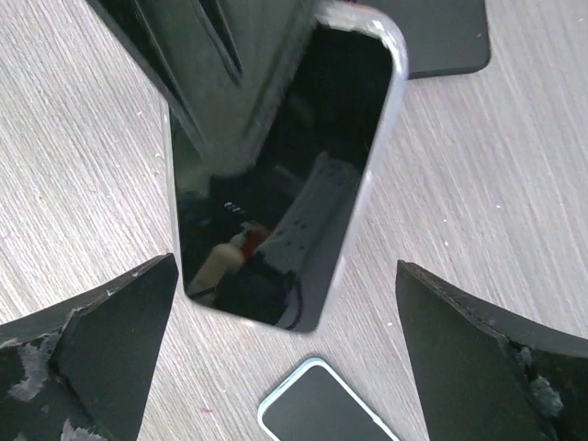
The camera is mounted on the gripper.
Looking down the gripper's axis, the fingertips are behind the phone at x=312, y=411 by 0.01 m.
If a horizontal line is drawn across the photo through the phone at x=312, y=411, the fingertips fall above it.
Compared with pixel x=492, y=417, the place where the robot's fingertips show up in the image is higher.
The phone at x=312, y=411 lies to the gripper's right.
